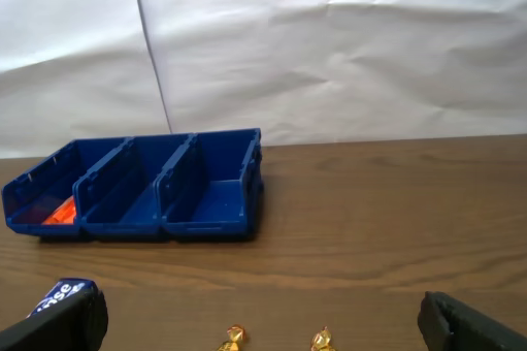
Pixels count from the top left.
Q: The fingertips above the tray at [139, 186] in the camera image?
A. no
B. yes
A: A
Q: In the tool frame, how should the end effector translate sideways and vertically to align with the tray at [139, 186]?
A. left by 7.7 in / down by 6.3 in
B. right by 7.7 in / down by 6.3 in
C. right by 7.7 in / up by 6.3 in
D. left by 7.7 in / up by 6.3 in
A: A
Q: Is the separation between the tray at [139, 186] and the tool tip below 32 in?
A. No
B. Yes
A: B
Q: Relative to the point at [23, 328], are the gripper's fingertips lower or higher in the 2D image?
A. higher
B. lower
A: A
